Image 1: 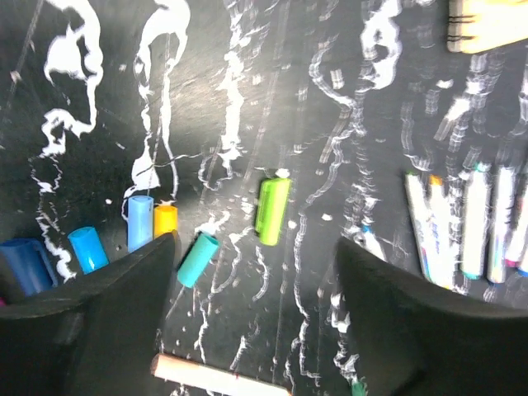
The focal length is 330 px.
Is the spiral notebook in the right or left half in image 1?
Right.
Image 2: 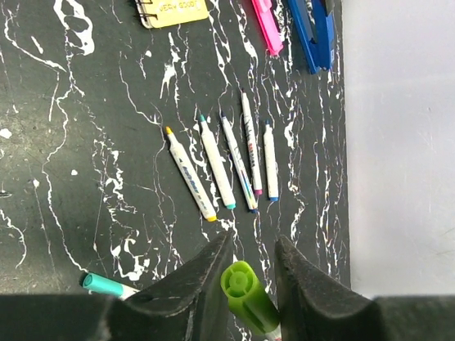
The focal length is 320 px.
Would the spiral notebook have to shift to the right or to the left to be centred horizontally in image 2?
Right.
